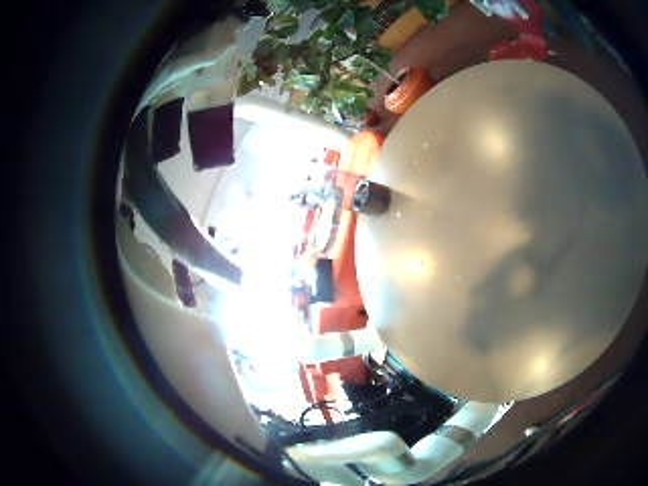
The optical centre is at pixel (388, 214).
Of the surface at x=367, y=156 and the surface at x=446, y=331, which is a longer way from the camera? the surface at x=367, y=156
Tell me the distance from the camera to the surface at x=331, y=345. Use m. roughly 0.368 m
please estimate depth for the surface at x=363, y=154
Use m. roughly 1.861 m
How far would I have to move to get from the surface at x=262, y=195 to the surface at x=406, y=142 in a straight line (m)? roughly 5.444 m
